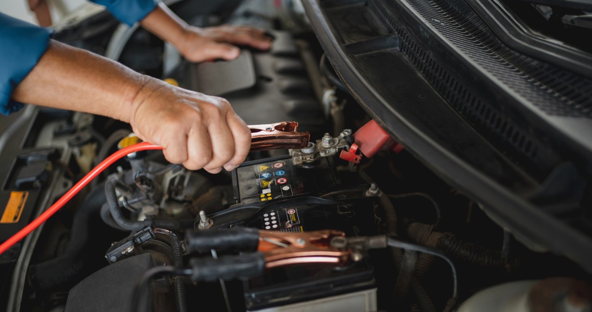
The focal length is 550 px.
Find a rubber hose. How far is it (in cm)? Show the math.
Pixel: (73, 250)
Edges: (47, 288), (103, 188)
Size in pixels = √((103 − 47)² + (288 − 188)²) = 115 px
True size ≈ 15.9 cm
Distance from the camera = focal length × true size ÷ size in pixels = 550 × 15.9 ÷ 115 = 76.0 cm
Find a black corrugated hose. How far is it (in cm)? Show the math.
Pixel: (473, 252)
Edges: (437, 241), (518, 265)
Size in pixels = √((518 − 437)² + (265 − 241)²) = 84 px
True size ≈ 10.1 cm
Distance from the camera = focal length × true size ÷ size in pixels = 550 × 10.1 ÷ 84 = 66.1 cm
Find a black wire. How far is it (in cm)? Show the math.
Pixel: (429, 252)
Edges: (388, 235), (457, 277)
Size in pixels = √((457 − 388)² + (277 − 235)²) = 81 px
True size ≈ 8.5 cm
Distance from the camera = focal length × true size ÷ size in pixels = 550 × 8.5 ÷ 81 = 57.7 cm
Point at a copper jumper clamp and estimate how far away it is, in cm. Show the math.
Pixel: (304, 247)
Edges: (259, 247), (351, 250)
Size in pixels = √((351 − 259)² + (250 − 247)²) = 92 px
True size ≈ 9.6 cm
Distance from the camera = focal length × true size ÷ size in pixels = 550 × 9.6 ÷ 92 = 57.4 cm
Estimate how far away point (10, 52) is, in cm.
65.1
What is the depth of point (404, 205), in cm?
78.1
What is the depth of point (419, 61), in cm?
70.4
